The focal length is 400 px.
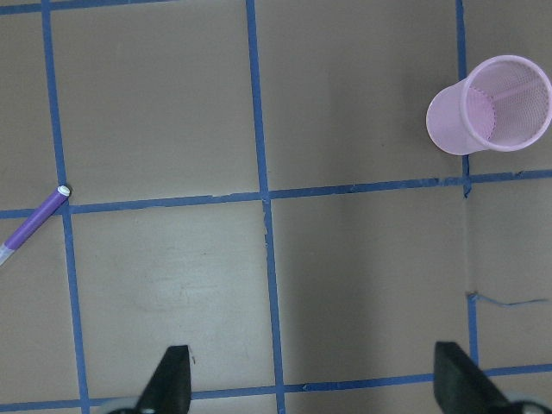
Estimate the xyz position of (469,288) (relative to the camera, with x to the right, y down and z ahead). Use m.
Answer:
(0.232, 0.097, 0.485)

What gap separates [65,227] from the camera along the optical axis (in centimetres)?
47.9

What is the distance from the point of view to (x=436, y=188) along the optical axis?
47.7 cm

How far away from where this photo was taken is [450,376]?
0.13 m

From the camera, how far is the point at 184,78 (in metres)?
0.47

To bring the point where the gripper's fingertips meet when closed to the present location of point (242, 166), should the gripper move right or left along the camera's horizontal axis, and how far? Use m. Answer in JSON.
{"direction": "left", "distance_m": 0.055}

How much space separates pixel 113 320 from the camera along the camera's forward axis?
0.49 meters

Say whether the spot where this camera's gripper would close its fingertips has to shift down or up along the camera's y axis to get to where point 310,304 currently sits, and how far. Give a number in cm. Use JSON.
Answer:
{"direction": "down", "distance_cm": 5.9}

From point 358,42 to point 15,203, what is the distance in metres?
0.45

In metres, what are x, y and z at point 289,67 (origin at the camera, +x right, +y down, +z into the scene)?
(0.013, -0.166, 0.470)

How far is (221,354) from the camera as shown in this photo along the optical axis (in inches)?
19.25

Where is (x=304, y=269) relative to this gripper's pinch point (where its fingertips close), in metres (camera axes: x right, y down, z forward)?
(0.020, 0.016, 0.323)

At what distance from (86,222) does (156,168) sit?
10.6 cm

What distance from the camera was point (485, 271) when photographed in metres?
0.48

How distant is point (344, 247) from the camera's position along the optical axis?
482 mm

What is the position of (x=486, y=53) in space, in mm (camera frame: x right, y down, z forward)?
(245, -182, 469)

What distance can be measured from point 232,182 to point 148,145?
10.8cm

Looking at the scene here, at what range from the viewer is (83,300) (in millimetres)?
485

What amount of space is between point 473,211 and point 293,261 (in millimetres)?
223

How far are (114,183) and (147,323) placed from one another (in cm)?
17.4

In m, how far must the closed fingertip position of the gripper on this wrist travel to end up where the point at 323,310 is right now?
0.34

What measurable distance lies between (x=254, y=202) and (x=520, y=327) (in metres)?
0.36
